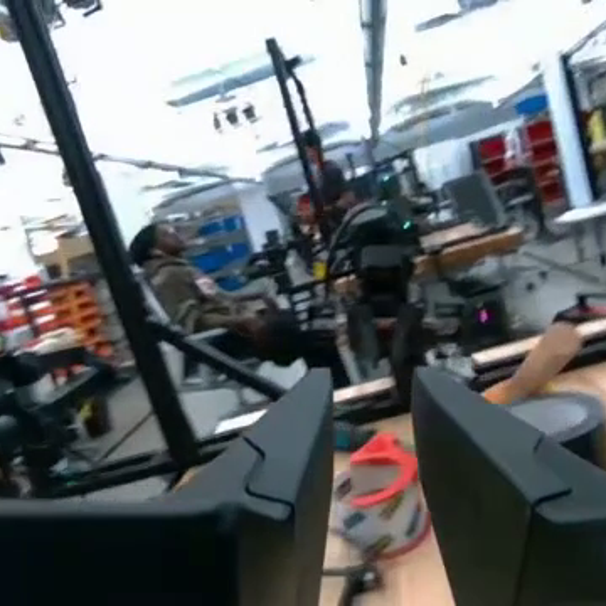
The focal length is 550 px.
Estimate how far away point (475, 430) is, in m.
0.077
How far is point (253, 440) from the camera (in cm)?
7.3
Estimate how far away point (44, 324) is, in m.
4.793
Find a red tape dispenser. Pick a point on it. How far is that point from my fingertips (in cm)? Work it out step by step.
Where the fingertips would meet: at (374, 394), depth ≈ 10.9 cm
Red tape dispenser: at (377, 504), depth ≈ 46.4 cm
Forward = object depth − fingertip depth = 46.4 − 10.9 = 35.5 cm
Right of the fingertips ≈ 3.7 cm
Down from the fingertips ≈ 15.4 cm
Total distance = √(forward² + right² + down²) = √(35.5² + 3.7² + 15.4²) = 38.9 cm
